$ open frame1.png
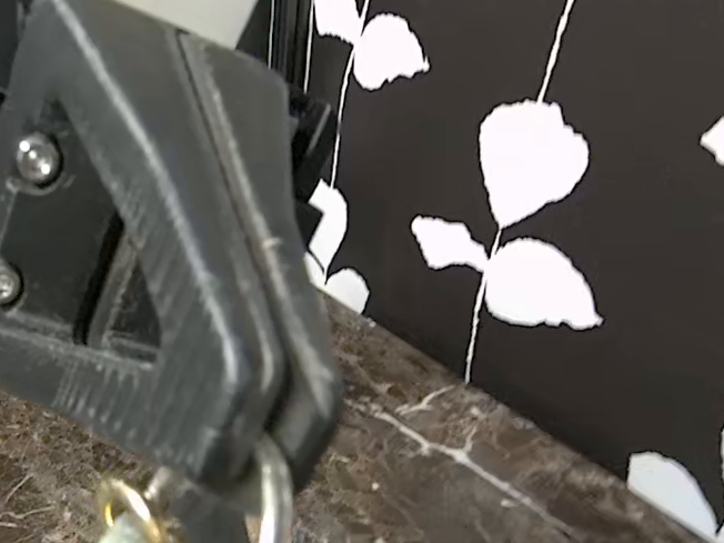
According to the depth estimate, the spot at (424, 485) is 63.5 centimeters from the camera.
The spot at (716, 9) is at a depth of 59.7 centimeters.
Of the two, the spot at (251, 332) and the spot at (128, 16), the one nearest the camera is the spot at (251, 332).
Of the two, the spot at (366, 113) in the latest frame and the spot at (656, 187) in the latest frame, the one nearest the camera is the spot at (656, 187) in the latest frame.
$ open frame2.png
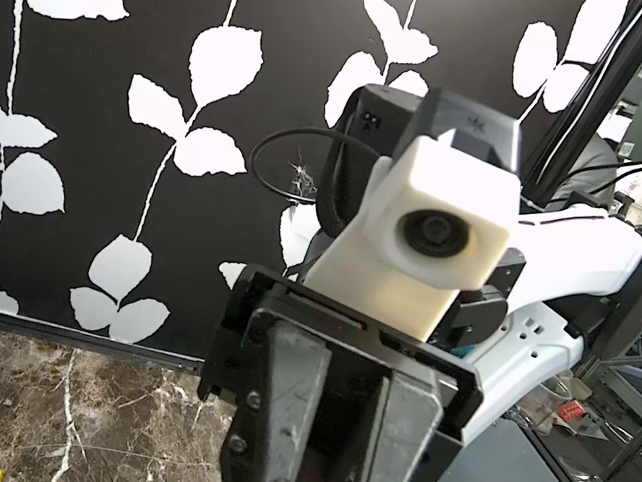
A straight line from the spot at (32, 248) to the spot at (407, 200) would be 62.1 centimeters long.
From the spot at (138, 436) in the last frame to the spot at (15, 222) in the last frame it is 29.9 centimeters.
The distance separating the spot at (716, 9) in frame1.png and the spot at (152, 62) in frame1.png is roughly 55.3 centimeters.
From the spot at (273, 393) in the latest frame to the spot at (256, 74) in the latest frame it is 50.4 centimeters.
